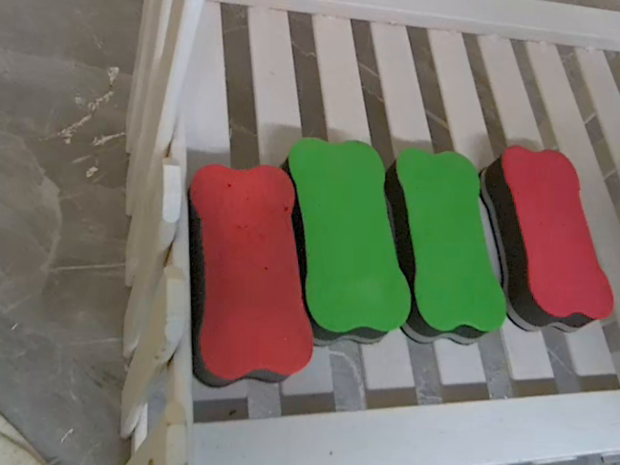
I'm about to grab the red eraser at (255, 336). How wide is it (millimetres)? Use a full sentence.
Edge to edge, the red eraser at (255, 336) spans 34 millimetres.

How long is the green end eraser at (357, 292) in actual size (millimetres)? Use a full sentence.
The span of the green end eraser at (357, 292) along its longest direction is 70 millimetres.

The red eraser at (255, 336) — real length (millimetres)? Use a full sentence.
The longest visible dimension of the red eraser at (255, 336) is 67 millimetres.

